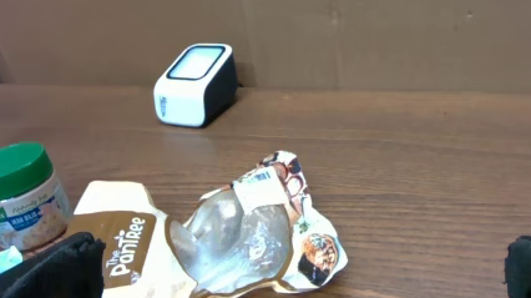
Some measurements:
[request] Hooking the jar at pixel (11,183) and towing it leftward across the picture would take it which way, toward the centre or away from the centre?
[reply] Away from the centre
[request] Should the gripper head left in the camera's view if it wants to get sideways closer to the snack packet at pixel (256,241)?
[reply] Yes
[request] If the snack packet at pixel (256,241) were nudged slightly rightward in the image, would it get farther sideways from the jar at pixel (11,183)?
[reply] Yes
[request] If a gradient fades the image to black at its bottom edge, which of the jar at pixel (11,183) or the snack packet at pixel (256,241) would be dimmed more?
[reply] The snack packet
